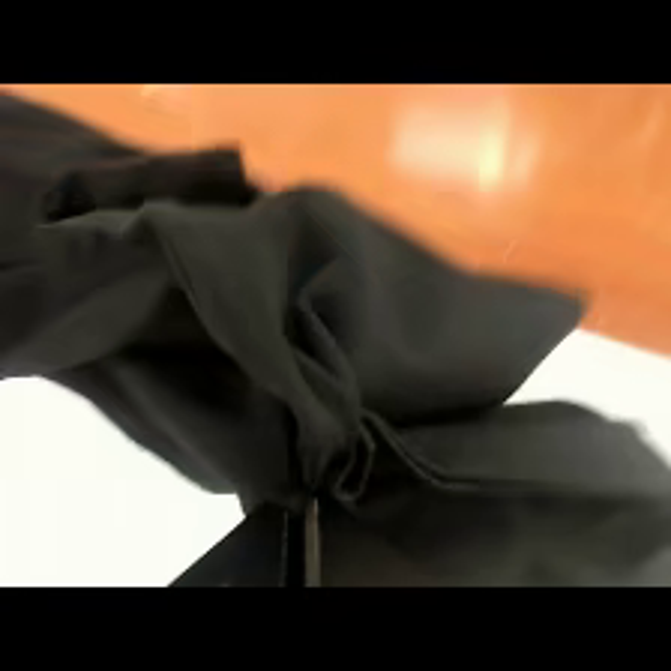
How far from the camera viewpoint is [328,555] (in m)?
0.15

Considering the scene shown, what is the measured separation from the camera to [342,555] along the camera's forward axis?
0.14 m
